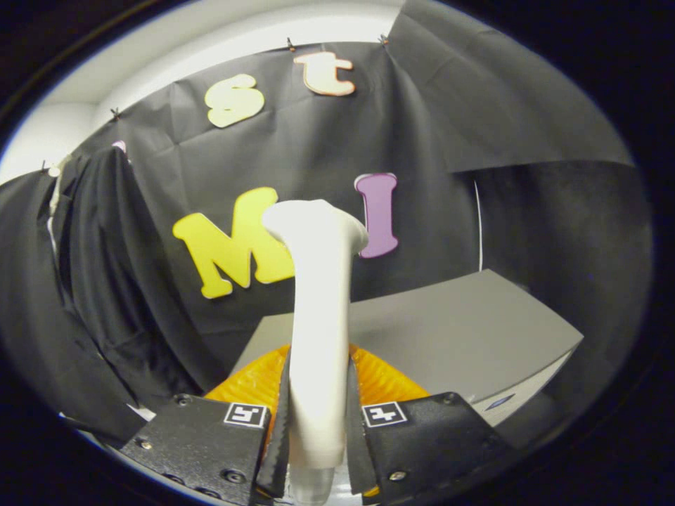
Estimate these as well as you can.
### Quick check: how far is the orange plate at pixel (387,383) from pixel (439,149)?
roughly 27 inches

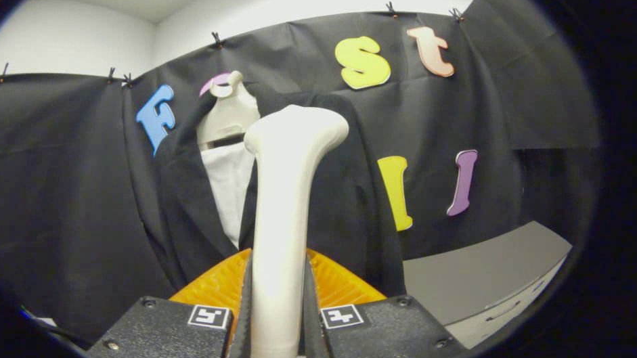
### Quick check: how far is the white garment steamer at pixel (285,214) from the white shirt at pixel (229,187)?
roughly 9 inches

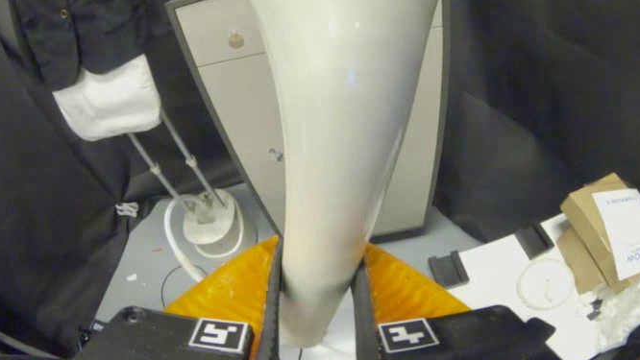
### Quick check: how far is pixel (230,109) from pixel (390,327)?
roughly 9 inches

